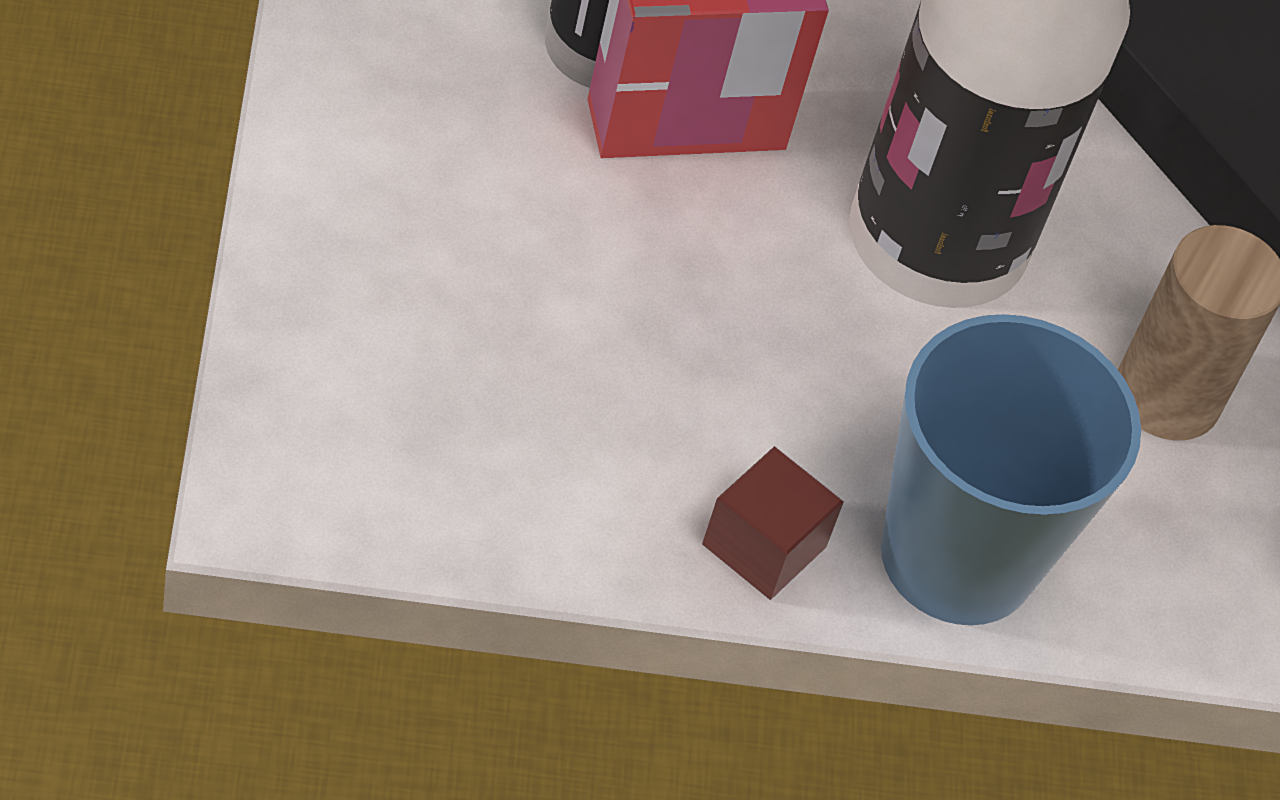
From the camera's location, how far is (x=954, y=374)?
1043 millimetres

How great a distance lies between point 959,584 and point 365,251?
0.240m

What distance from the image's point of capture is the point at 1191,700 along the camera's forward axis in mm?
1065

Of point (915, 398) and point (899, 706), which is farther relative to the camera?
point (899, 706)

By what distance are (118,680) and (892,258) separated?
2.516ft

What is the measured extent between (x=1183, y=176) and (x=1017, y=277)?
0.084 m

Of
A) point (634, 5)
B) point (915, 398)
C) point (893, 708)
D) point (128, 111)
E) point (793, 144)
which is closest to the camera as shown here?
point (915, 398)

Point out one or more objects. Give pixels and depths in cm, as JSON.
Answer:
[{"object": "cylinder", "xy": [1201, 330], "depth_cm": 107.3}, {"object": "cube", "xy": [772, 522], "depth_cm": 104.1}]

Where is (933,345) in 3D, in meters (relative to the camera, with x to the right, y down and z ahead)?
(0.093, -0.017, 1.021)

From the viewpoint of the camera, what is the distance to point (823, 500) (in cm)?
104.9

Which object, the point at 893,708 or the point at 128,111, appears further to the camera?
the point at 128,111

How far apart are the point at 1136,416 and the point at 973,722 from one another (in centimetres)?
84.2

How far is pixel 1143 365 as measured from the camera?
1105mm

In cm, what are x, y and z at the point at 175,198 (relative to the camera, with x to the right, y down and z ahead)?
(-28.4, -12.3, 196.4)

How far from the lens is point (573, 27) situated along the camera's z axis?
3.789 ft

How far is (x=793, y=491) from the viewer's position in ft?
3.442

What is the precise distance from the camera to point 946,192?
1093mm

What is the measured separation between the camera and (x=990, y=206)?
109.5cm
